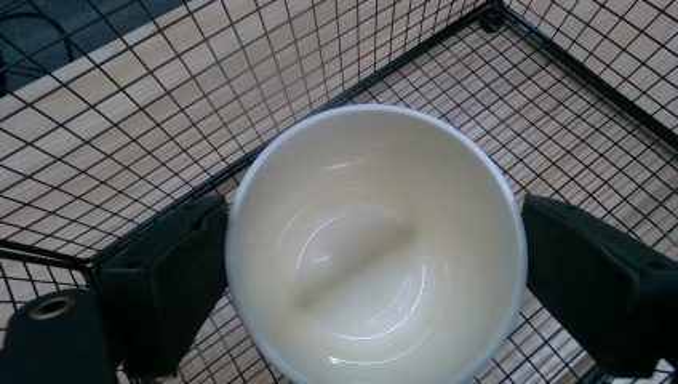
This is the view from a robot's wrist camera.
Input: From this vantage point, how far off is the point at (638, 151) in cm? Format: JSON
Output: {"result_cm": 20.5}
Input: Less than 15 cm between the lens and the point at (448, 23)? Format: JSON
Output: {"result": false}
Input: At what distance from the camera does the point at (335, 64) appear in cm? Format: JSON
Output: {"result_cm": 24.0}
Input: Estimate the camera's range to the point at (515, 362). Use cm. Format: JSON
Output: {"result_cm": 17.1}
Input: What's the camera depth reading for the point at (27, 138) in cm? Format: JSON
Output: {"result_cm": 23.6}
Input: Can you estimate how far the point at (448, 23) is from the point at (515, 362) in cm? Format: JSON
Output: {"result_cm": 22.0}
